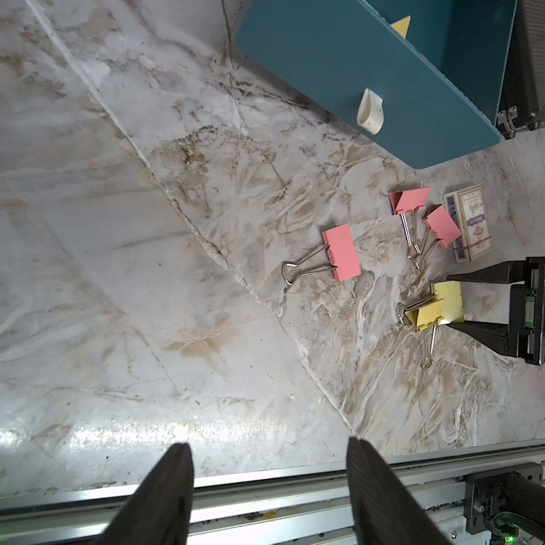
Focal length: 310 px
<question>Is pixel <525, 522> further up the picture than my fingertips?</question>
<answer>No.</answer>
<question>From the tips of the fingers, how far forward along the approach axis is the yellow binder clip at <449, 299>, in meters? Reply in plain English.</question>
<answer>Only counting the approach direction, the yellow binder clip at <449, 299> is forward of the fingertip plane by 0.267 m.</answer>
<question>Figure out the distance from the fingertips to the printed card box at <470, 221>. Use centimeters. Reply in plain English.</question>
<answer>Straight-line range from the fingertips to the printed card box at <470, 221>: 42.1 cm.</answer>
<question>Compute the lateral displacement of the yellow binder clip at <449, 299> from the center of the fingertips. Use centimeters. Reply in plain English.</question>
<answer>The TCP must translate sideways to align with the yellow binder clip at <449, 299>, by 22.0 cm to the right.</answer>
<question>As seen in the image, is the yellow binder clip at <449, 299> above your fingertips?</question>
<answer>Yes.</answer>
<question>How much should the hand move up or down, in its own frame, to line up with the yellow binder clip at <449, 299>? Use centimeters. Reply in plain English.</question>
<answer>The TCP, moving up or down in the gripper's frame to center on the yellow binder clip at <449, 299>, needs to go 9.9 cm down.</answer>
